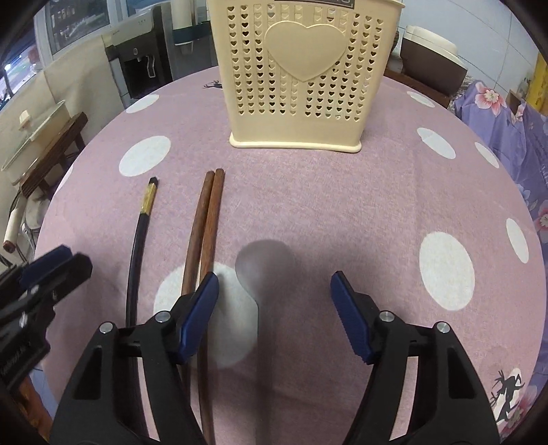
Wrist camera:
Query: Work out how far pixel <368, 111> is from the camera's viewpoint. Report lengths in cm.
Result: The estimated depth of pixel <368, 111> from the camera is 15.6cm.
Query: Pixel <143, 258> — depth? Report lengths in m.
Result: From the viewpoint of this photo, pixel <143, 258> is 0.131m away.
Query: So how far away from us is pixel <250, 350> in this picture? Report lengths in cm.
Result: Pixel <250, 350> appears at a camera distance of 10.1cm.
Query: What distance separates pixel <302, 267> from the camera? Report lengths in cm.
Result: The distance from the camera to pixel <302, 267> is 12.9cm.
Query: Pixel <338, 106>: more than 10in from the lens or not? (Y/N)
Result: N
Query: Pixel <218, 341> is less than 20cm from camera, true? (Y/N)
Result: Y
